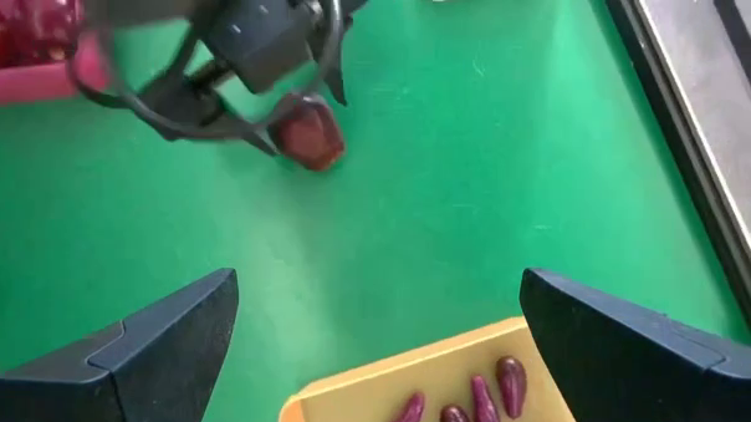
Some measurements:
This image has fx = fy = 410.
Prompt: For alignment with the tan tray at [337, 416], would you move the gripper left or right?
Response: left

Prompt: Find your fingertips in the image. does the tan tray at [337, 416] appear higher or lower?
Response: lower

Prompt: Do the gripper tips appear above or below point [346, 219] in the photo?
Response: below

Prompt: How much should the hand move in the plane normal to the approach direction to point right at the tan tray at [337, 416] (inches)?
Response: left: 1.0 inches and down: 9.8 inches

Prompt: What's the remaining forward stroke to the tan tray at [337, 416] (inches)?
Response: 7.8 inches

